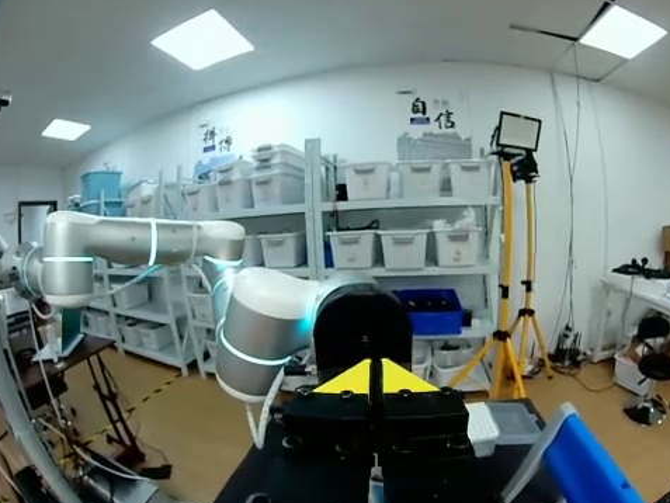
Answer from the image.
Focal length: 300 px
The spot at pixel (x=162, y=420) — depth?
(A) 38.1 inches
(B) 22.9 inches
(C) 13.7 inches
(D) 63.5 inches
D
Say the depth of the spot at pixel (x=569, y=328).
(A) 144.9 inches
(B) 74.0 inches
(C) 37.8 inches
B
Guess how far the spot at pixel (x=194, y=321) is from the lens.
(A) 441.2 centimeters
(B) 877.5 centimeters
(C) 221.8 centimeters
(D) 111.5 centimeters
C
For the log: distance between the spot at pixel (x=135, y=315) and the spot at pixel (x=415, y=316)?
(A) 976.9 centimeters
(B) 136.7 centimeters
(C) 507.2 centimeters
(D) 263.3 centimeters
D
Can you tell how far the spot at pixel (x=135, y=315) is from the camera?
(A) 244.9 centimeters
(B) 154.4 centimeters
A
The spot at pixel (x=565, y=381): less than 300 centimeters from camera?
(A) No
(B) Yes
B
